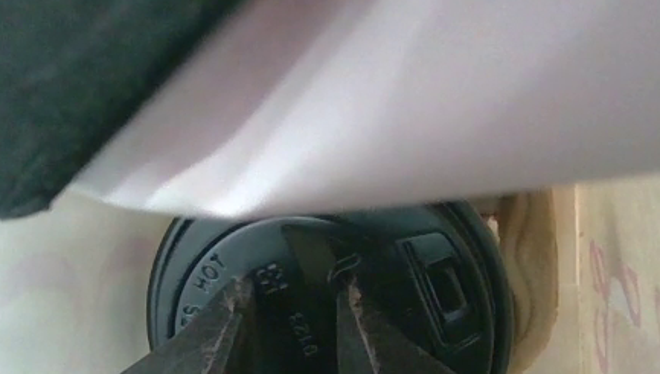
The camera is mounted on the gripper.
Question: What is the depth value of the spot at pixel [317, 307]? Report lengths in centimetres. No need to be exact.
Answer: Depth: 17 cm.

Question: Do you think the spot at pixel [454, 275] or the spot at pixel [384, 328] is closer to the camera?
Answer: The spot at pixel [384, 328] is nearer.

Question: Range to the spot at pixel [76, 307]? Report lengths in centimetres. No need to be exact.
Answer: I'd say 24 cm.

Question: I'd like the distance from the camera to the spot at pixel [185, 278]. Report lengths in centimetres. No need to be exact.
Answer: Close to 16 cm.

